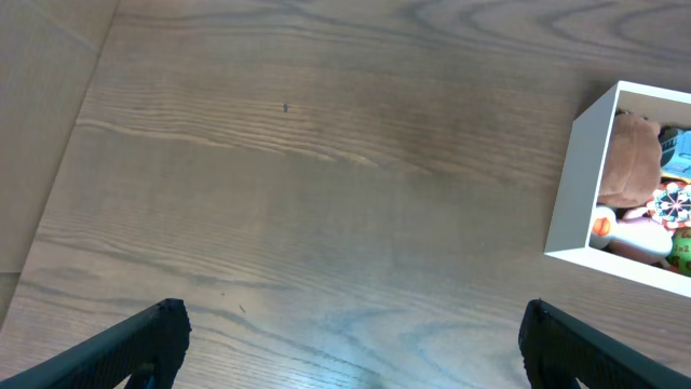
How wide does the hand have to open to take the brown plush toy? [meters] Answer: 0.055 m
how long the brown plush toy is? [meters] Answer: 0.096 m
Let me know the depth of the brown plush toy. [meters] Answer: 0.371 m
